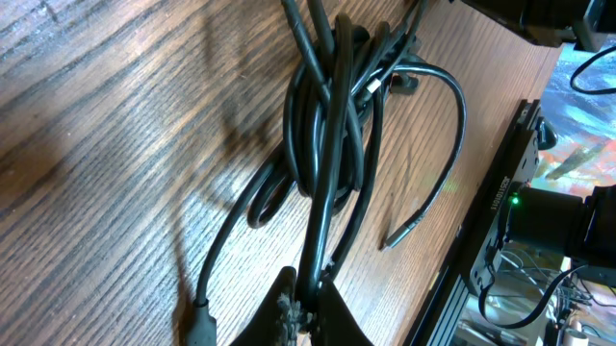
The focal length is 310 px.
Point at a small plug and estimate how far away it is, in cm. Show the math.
Pixel: (197, 331)
Edge pixels: (192, 324), (216, 324)
Size in the image = 216 - 192 = 24 px
Real size ≈ 1.1 cm
Distance = focal length × real size / size in the image = 310 × 1.1 / 24 = 14.2 cm
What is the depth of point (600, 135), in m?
0.857
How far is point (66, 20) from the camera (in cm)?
9.5
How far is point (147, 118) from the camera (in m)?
0.116
